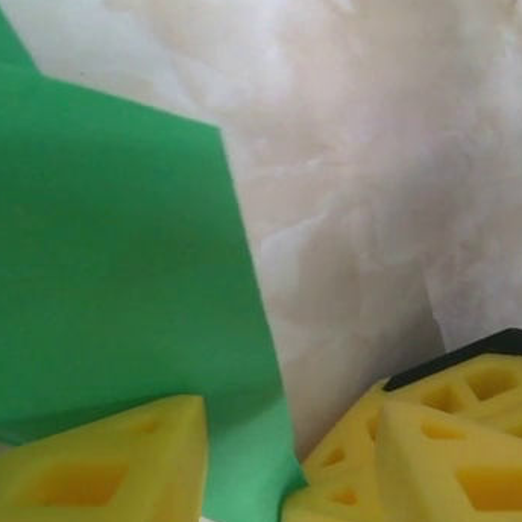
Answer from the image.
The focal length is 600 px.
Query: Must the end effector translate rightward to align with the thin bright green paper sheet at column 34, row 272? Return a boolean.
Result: false
